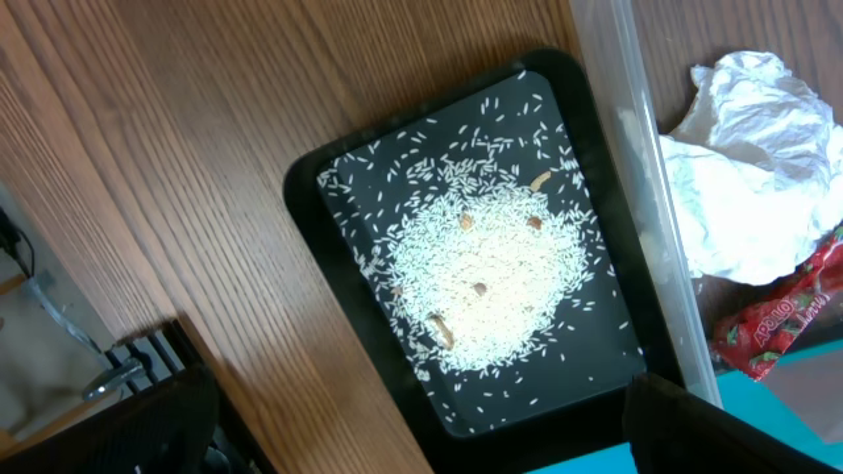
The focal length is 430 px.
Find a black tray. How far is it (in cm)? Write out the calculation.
Position in the image: (329, 198)
Opposite edges: (363, 343), (631, 222)
Size in pixels = √((631 − 363)² + (343 − 222)²) = 294 px
Physical size ≈ 20.8 cm
Distance = focal length × physical size / size in pixels = 430 × 20.8 / 294 = 30.4 cm
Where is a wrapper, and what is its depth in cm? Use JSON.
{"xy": [777, 323], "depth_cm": 26.6}
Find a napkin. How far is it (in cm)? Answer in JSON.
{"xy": [744, 157], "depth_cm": 22.5}
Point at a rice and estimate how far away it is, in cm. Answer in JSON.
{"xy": [481, 269], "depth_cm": 30.6}
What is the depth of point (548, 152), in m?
0.280
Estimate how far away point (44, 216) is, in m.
0.316
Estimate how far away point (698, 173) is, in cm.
22.2
